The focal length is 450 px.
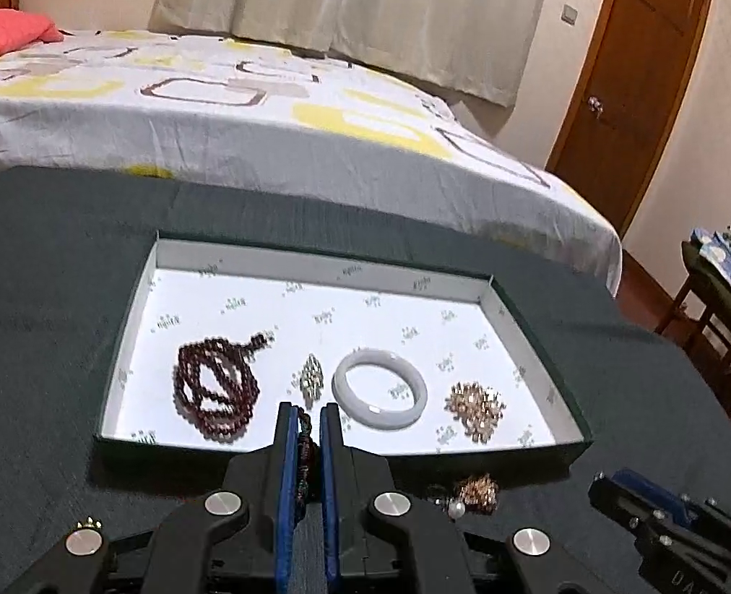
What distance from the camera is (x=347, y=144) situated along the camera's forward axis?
609 mm

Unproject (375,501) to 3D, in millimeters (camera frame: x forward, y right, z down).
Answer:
(77, 3, 38)

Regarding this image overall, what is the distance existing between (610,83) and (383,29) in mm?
1279

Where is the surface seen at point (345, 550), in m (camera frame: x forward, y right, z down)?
(0.068, -0.002, 0.044)

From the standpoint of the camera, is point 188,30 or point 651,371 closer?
point 651,371

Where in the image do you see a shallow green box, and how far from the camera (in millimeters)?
[570, 456], 289 millimeters

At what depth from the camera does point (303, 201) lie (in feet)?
1.939

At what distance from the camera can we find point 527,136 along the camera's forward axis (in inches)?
83.27

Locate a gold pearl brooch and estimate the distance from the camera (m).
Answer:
[476,409], 0.315 m

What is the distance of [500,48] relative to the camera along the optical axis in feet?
5.830

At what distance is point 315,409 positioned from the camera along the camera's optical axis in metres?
0.284

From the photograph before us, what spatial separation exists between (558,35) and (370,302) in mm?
2153

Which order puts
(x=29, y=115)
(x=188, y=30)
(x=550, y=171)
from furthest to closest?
1. (x=550, y=171)
2. (x=188, y=30)
3. (x=29, y=115)

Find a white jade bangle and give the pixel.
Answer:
(380, 396)

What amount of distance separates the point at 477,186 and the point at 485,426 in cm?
44.8

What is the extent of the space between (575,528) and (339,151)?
0.540 metres

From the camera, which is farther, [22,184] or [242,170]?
[242,170]

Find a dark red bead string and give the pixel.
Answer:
(212, 387)

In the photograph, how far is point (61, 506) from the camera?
170mm

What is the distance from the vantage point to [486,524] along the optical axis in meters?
0.246

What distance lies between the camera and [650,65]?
189.6 cm

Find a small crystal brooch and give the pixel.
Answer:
(310,376)

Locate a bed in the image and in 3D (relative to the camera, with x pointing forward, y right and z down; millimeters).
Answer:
(165, 131), at (554, -276, -238)
